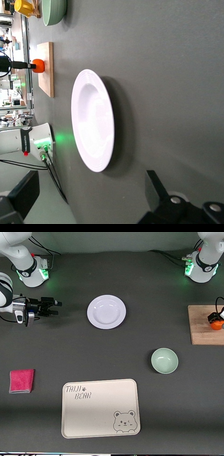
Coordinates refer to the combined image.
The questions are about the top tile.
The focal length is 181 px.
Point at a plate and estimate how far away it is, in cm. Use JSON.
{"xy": [92, 120], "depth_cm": 43.4}
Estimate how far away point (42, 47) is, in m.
0.870
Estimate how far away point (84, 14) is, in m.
0.443
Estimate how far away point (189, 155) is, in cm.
21.3
